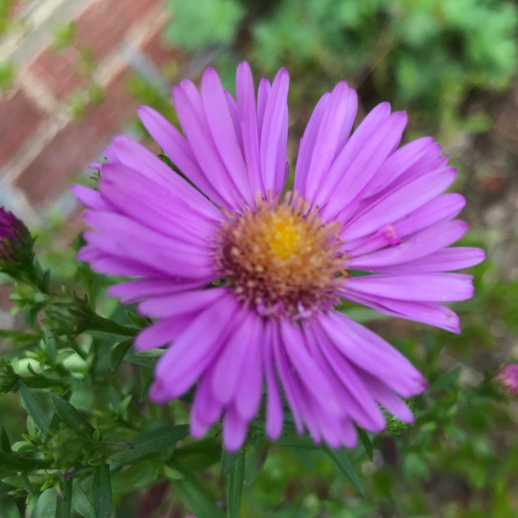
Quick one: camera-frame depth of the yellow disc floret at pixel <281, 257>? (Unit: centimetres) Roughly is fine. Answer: Looks like 9 centimetres.
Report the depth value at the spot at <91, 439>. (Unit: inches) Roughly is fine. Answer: About 3 inches from the camera.
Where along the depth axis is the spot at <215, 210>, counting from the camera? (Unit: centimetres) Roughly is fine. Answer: I'd estimate 9 centimetres.
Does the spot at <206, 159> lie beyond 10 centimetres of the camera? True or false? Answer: false
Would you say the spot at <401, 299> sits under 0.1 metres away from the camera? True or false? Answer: true
